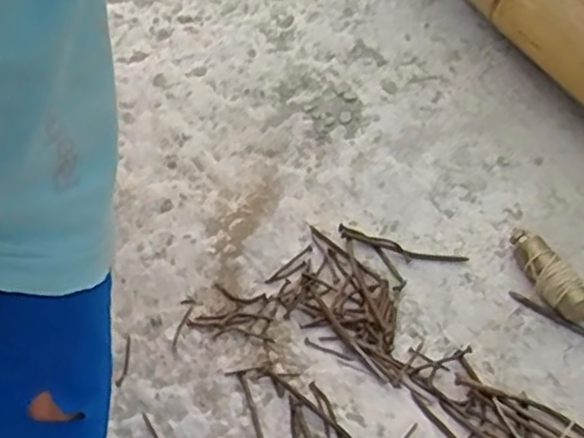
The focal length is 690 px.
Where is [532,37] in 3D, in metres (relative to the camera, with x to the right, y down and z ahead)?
(0.204, -0.155, 0.587)

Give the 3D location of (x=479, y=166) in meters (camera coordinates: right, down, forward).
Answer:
(0.159, -0.045, 0.585)

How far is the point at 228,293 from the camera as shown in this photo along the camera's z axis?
0.52 m

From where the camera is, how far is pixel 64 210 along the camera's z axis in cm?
28.1

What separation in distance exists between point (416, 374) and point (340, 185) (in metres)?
0.17

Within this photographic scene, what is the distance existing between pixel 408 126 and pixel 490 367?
9.00 inches

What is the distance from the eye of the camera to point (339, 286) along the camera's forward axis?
1.694 feet

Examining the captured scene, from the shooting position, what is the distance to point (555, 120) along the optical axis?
60.8 cm

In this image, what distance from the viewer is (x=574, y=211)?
55.7cm

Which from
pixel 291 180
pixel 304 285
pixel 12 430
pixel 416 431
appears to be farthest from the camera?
pixel 291 180

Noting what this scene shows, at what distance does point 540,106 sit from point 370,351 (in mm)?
288

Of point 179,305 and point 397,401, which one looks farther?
point 179,305

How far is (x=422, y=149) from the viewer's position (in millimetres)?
593

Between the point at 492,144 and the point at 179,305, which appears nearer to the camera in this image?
the point at 179,305

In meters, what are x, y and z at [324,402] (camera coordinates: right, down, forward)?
(0.022, 0.123, 0.462)

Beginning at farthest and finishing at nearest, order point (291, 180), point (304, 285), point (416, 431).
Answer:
point (291, 180), point (304, 285), point (416, 431)

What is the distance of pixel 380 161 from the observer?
1.925 ft

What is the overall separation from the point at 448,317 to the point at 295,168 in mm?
183

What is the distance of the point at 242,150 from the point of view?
0.60 m

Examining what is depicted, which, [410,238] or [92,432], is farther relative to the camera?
[410,238]

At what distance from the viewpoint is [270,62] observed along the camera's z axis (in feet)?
2.16

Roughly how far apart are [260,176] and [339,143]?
7.6 cm

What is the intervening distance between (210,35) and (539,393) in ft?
1.47
